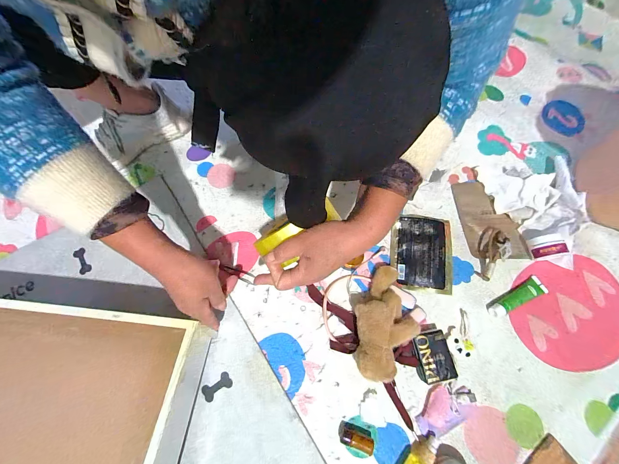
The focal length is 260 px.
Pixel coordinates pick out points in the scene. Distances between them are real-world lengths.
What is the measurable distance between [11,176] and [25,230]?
1.412 feet

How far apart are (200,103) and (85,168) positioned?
13.7cm

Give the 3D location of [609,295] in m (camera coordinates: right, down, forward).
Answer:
(0.563, 0.120, 0.493)

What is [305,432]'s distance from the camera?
401mm

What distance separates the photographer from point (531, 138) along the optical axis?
622mm

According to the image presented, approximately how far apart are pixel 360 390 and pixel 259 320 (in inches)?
7.93

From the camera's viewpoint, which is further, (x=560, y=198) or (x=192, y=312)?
(x=560, y=198)

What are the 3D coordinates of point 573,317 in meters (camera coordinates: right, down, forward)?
(0.482, 0.155, 0.479)

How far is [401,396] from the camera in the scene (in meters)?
0.424

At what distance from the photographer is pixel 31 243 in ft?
1.692

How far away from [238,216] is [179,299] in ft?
0.782

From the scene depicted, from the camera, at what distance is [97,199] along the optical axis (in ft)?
0.869

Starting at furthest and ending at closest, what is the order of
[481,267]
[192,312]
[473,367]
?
[481,267], [473,367], [192,312]

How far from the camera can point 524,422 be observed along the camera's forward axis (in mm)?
409

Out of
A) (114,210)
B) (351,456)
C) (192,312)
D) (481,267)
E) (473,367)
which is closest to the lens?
(114,210)

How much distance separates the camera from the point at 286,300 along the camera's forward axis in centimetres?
47.8

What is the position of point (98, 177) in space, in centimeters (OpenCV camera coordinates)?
(-21.5, -5.6, 26.7)

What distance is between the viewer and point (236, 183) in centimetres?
57.1

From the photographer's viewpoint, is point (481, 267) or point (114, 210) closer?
point (114, 210)

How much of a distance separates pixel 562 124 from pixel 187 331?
93.6 cm

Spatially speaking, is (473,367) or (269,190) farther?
(269,190)

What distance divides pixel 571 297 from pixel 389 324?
37.3cm

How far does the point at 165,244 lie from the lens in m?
0.302
